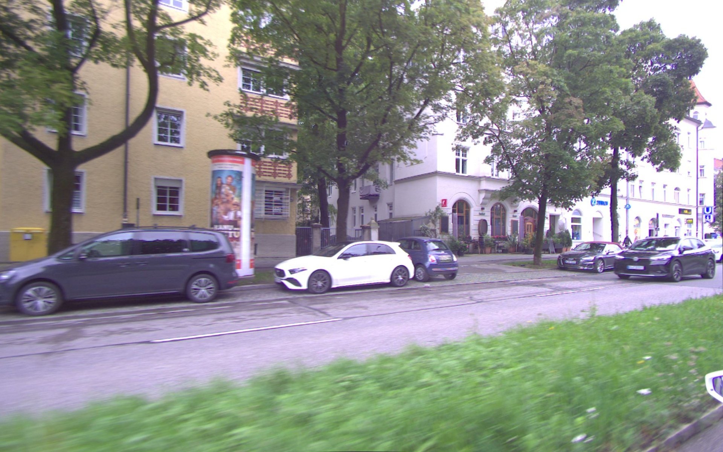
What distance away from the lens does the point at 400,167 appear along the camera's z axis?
2900cm

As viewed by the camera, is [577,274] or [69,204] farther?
[577,274]

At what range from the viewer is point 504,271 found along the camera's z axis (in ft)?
51.8

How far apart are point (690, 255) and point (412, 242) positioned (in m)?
10.3

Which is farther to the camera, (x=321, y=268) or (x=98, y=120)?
(x=98, y=120)

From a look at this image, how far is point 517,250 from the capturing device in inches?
1072

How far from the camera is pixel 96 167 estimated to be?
15.6 m

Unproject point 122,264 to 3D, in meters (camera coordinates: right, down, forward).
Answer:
(-5.11, 0.72, 7.83)

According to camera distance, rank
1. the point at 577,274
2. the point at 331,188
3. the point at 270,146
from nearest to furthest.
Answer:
the point at 270,146 → the point at 577,274 → the point at 331,188

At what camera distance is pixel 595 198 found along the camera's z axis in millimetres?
35754

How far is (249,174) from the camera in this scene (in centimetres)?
1181

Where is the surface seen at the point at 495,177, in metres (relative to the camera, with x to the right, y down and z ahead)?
(9.76, -3.68, 27.51)

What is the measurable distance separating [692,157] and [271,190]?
55355 millimetres

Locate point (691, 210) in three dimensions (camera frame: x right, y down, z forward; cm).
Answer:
(4203, -229, 4758)

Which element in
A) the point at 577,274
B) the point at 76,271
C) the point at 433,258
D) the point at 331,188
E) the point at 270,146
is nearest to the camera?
the point at 76,271

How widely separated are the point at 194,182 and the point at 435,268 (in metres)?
12.0

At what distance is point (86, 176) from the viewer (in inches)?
606

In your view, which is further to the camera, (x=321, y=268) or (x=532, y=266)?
(x=532, y=266)

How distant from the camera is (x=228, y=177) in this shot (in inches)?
445

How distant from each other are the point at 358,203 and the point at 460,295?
90.0 feet

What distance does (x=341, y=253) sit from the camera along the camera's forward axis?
1059 cm

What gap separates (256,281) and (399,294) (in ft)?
15.2

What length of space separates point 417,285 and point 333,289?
2.73 meters
